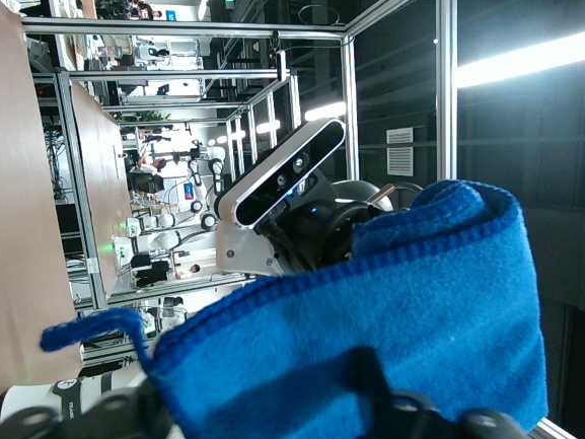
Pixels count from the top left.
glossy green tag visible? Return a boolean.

False

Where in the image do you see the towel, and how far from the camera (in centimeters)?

(395, 316), 15.4 cm

